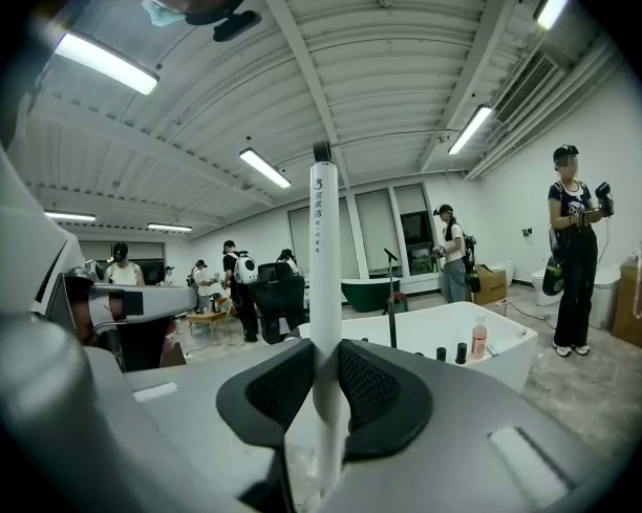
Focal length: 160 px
1. From the camera, how far is the tub at (x=443, y=339)?
0.7 metres
2. Where along the depth axis is the spot at pixel (x=184, y=278), counting from the camera?
4.2 metres
3. depth from camera for the handle at (x=325, y=250)
0.1 metres
4. Which would the camera see as farther away: the spot at pixel (x=222, y=151) or the spot at pixel (x=225, y=174)?
The spot at pixel (x=225, y=174)
5. The spot at pixel (x=296, y=209): more than 9 metres from the lens or not?
No
6. i need the depth for the spot at pixel (x=434, y=196)
3.0 metres
7. Of the spot at pixel (x=213, y=165) and the spot at pixel (x=420, y=217), which has the smaller depth?
The spot at pixel (x=213, y=165)
